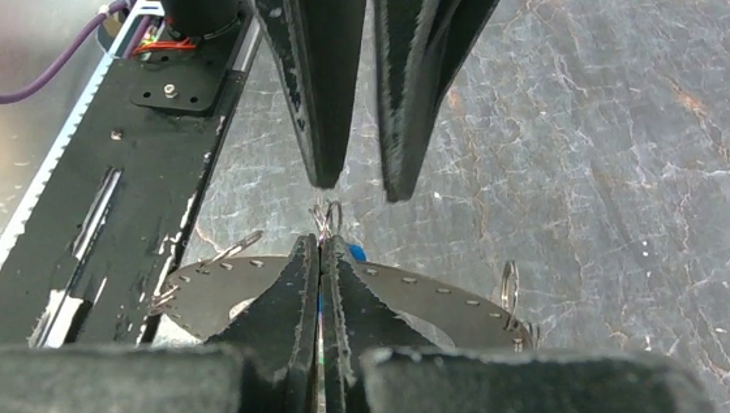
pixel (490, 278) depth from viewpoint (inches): 14
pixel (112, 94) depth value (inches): 17
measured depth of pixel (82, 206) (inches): 15
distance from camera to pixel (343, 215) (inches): 15
